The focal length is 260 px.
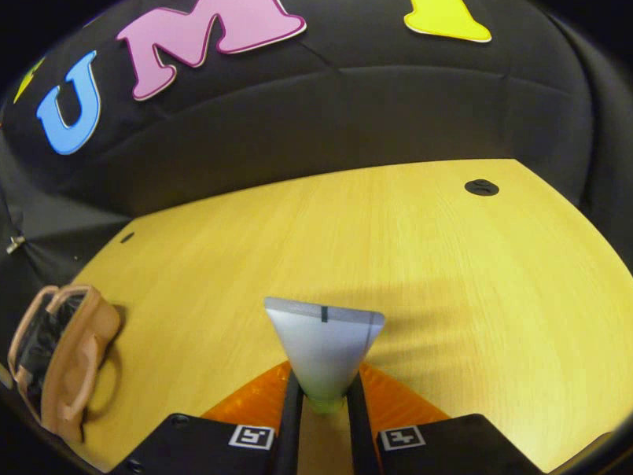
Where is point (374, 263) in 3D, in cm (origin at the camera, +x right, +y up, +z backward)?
(6.1, -3.1, -25.6)

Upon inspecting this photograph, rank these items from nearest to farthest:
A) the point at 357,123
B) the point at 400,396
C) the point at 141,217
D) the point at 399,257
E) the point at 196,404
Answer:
the point at 400,396, the point at 196,404, the point at 399,257, the point at 357,123, the point at 141,217

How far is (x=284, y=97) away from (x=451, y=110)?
0.936ft

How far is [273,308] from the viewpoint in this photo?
8.1 centimetres

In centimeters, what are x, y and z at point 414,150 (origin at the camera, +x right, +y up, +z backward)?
(17.7, 18.5, -41.7)

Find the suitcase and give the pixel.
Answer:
[61, 351]

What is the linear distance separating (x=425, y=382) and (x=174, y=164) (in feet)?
2.015

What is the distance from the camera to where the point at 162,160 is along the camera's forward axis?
476 mm

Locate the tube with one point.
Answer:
(323, 347)

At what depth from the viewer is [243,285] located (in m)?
0.284

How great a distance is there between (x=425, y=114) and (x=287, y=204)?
30.0cm

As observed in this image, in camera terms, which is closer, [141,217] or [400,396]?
[400,396]

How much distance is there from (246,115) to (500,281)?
1.533ft

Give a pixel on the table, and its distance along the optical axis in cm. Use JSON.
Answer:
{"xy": [448, 280], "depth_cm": 20.9}

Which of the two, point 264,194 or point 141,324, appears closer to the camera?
point 141,324

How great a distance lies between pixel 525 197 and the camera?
0.273m

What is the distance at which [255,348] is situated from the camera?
205mm

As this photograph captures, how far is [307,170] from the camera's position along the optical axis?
48.9 cm

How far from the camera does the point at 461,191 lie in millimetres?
325

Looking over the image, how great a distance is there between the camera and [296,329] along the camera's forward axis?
0.080 meters
